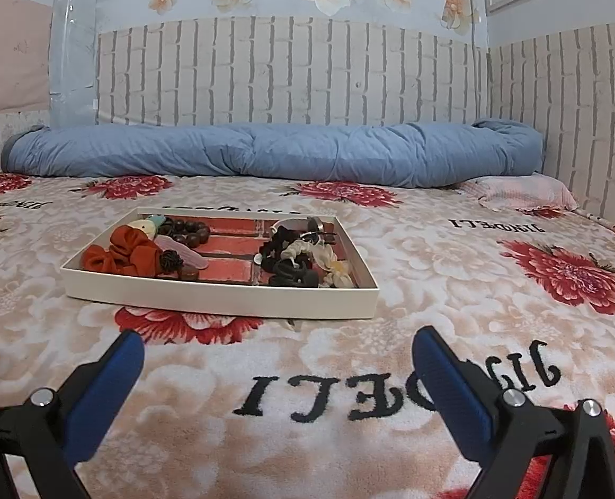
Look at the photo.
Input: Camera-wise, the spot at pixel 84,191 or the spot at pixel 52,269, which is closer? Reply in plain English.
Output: The spot at pixel 52,269 is closer.
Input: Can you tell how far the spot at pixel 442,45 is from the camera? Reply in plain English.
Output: Its depth is about 1.155 m.
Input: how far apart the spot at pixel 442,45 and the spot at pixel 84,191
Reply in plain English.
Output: It's about 1.483 m.
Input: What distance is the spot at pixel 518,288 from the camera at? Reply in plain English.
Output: Roughly 0.369 m.
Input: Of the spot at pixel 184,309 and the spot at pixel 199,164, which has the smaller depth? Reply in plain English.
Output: That would be the spot at pixel 184,309.
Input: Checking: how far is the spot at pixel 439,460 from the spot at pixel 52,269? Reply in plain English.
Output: Straight line: 0.448 m.
